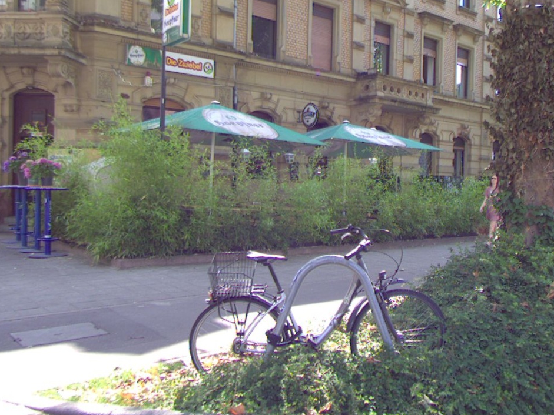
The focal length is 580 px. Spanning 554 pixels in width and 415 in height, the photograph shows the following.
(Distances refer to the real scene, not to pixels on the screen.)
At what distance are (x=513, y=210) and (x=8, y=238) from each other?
442 inches

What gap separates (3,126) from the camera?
15201 millimetres

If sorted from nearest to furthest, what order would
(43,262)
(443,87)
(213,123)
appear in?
1. (43,262)
2. (213,123)
3. (443,87)

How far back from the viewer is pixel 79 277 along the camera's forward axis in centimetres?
837

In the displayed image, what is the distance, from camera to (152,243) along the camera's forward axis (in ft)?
32.2

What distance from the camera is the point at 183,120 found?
11.6 meters

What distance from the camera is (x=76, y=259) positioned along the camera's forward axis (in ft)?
32.9

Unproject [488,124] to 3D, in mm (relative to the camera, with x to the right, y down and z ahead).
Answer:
(2199, -830, 5965)

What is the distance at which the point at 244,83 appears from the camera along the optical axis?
58.3ft

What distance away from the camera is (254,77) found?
59.2ft

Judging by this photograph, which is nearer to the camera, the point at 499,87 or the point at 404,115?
the point at 499,87

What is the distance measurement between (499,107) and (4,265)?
7.71m

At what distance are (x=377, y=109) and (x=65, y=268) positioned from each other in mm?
13497

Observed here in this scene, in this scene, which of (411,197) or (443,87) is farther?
(443,87)

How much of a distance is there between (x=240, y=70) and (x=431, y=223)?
7.47 meters

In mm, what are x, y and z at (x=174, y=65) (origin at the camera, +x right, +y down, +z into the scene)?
(-2772, -3723, 15945)

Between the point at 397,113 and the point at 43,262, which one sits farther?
the point at 397,113

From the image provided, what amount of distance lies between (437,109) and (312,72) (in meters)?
5.47

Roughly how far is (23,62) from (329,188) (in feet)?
28.2

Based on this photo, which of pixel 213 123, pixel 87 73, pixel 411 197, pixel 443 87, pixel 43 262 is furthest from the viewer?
pixel 443 87

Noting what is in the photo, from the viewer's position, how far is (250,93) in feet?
58.9

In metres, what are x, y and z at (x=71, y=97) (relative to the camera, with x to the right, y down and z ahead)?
(-5.07, -2.62, 14.59)

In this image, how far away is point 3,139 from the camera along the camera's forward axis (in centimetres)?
1522
